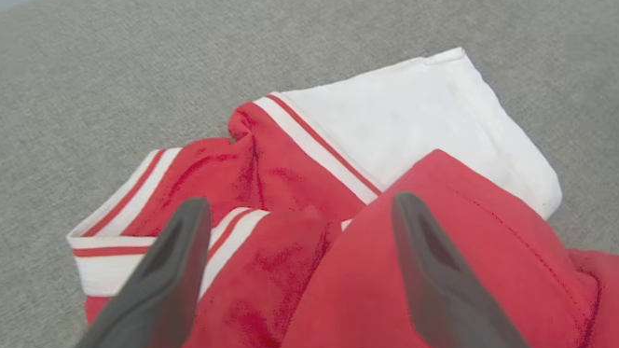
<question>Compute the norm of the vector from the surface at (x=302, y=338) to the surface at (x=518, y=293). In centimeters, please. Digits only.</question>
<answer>8.3</answer>
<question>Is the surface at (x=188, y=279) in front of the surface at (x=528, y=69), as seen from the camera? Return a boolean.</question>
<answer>True</answer>
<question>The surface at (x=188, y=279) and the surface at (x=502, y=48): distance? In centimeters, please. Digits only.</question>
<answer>28.7</answer>
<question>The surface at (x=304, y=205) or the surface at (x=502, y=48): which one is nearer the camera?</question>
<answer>surface at (x=304, y=205)</answer>
